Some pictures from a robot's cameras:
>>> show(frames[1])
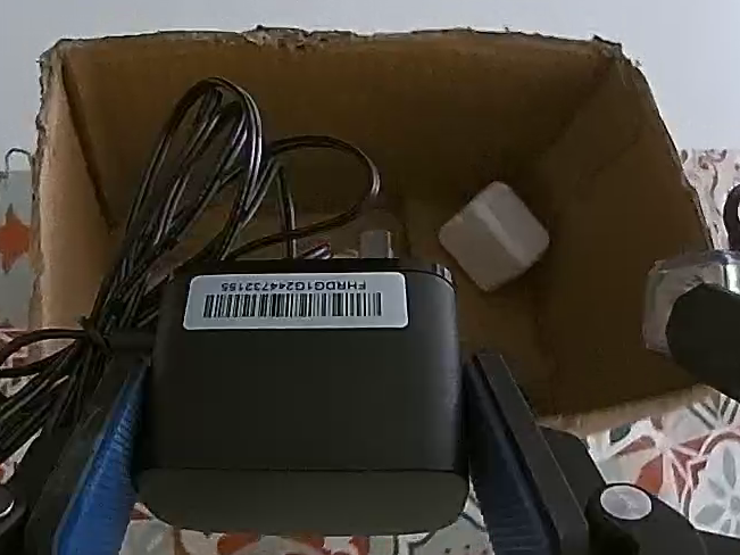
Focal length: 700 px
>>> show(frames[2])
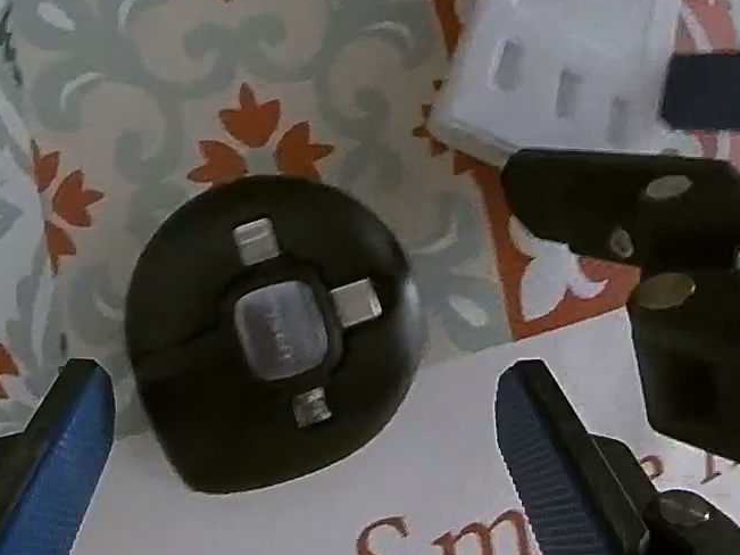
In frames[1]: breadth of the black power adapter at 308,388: 4.9 centimetres.
